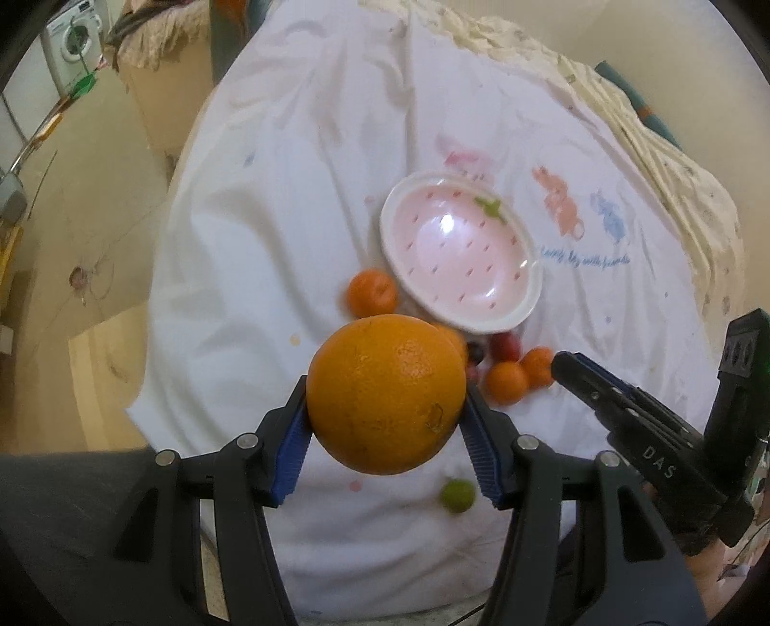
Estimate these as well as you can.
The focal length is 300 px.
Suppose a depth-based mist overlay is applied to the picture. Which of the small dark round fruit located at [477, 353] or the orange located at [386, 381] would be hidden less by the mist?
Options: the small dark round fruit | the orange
the orange

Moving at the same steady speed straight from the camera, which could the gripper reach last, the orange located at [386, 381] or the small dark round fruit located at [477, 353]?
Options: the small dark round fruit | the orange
the small dark round fruit

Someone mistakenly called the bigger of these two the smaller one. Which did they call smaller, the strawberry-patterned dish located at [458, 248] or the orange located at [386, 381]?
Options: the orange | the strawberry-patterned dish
the strawberry-patterned dish

